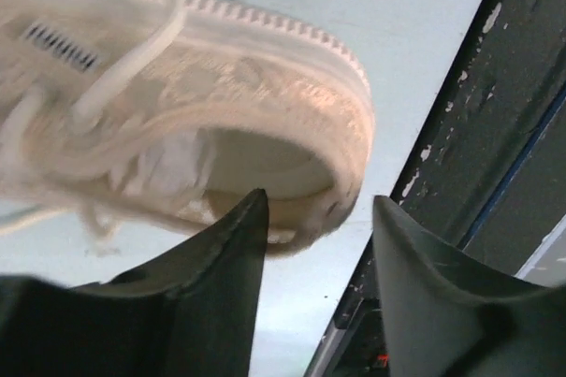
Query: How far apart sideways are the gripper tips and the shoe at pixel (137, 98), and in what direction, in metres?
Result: left 0.051 metres
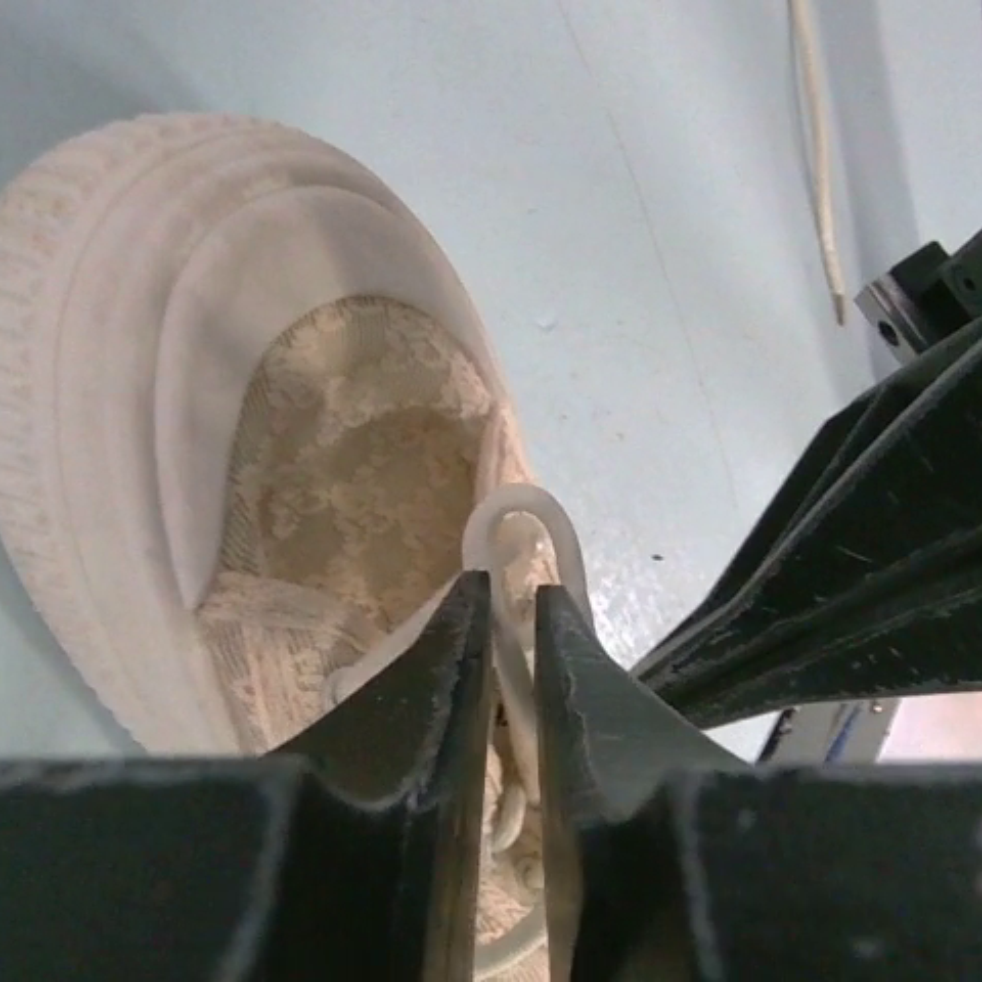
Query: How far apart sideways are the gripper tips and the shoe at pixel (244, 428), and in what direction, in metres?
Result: left 0.040 metres
